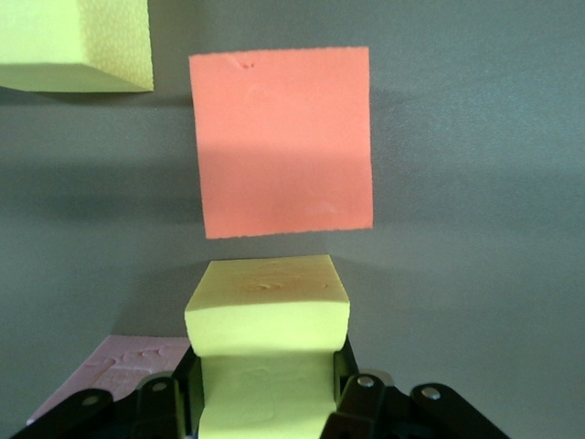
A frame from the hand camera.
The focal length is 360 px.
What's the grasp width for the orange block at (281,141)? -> 2.3 in
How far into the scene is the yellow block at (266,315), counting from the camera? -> 5.1 in
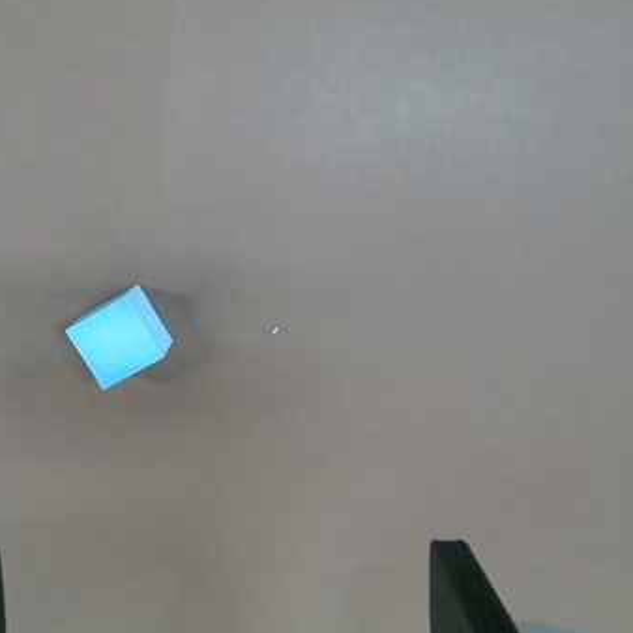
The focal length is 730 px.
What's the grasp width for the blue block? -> 3.0 in
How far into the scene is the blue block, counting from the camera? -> 23.5 in
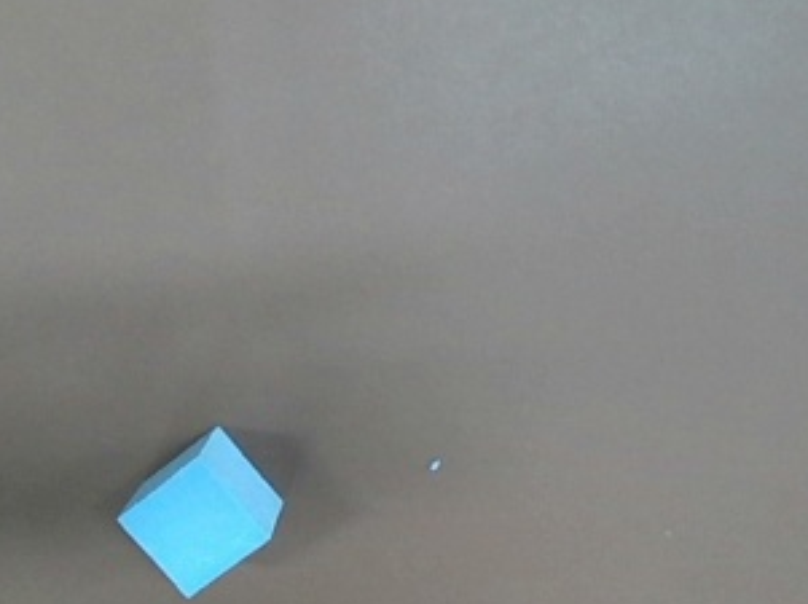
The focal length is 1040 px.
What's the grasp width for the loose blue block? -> 3.0 in
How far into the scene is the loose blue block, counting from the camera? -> 22.1 in
